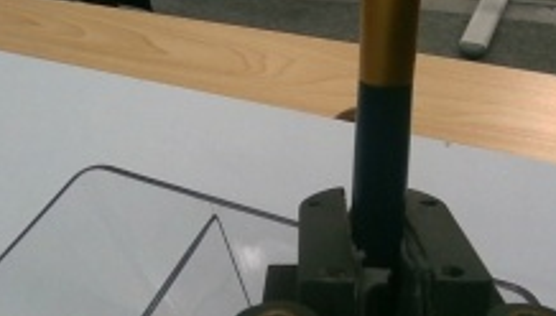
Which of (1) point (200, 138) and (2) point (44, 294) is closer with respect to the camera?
(2) point (44, 294)

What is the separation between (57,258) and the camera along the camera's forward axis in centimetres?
15.7

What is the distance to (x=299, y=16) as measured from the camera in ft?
5.542

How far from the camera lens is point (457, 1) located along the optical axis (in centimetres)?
162.6

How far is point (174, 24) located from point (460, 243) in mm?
409

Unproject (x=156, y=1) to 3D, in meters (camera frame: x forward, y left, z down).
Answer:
(1.866, 0.384, -0.499)

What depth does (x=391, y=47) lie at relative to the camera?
0.079 metres

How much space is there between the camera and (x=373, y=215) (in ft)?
0.285

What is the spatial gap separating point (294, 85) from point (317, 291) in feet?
1.025

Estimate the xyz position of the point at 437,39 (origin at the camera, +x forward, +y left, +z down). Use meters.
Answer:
(1.515, -0.435, -0.320)

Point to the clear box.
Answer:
(87, 289)

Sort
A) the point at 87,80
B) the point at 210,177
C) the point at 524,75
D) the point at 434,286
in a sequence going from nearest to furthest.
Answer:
the point at 434,286, the point at 210,177, the point at 524,75, the point at 87,80

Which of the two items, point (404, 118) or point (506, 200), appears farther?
point (506, 200)

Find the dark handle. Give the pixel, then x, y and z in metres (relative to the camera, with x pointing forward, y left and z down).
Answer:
(378, 166), at (0.085, -0.016, 0.001)

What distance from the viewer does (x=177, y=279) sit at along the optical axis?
139mm

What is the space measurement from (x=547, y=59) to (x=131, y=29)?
4.052 feet

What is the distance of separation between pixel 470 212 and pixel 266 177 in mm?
105

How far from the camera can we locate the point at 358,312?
0.076 meters

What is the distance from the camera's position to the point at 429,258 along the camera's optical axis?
0.259 feet
